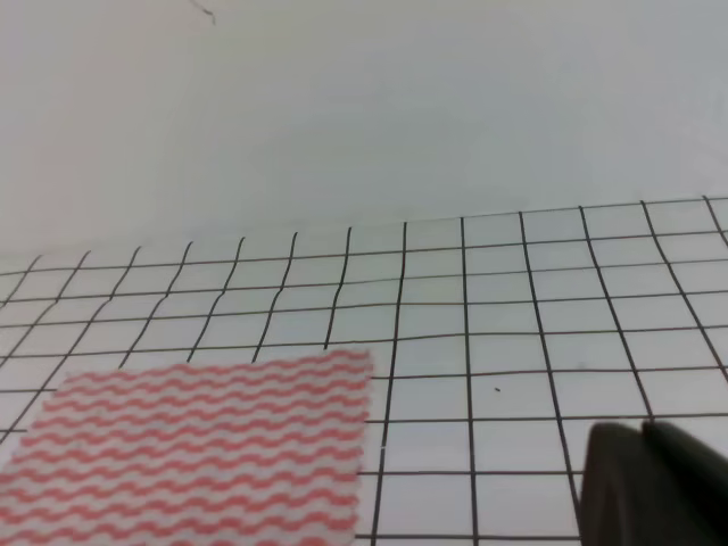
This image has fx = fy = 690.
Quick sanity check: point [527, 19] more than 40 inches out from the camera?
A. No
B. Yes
A
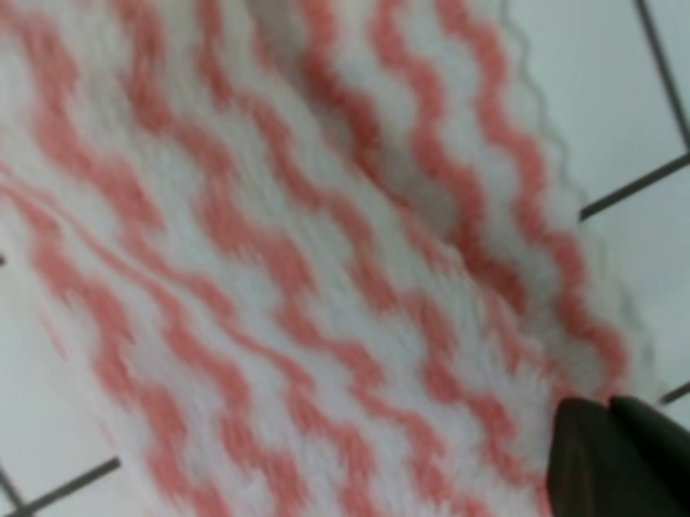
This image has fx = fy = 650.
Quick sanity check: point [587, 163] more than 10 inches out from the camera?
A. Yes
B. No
B
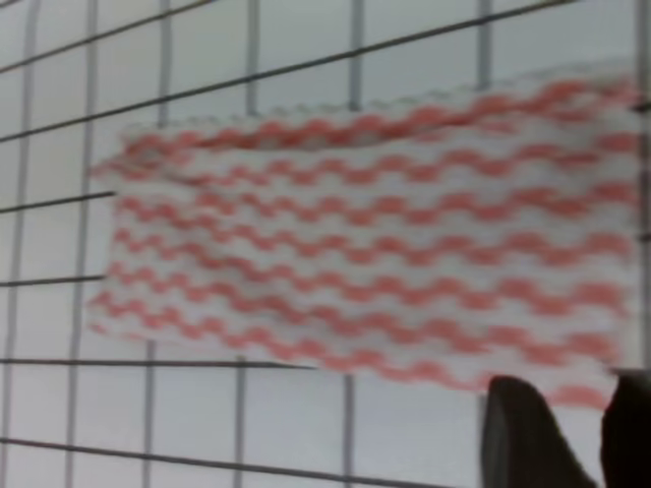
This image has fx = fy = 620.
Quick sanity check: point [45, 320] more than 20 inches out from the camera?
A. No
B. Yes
A
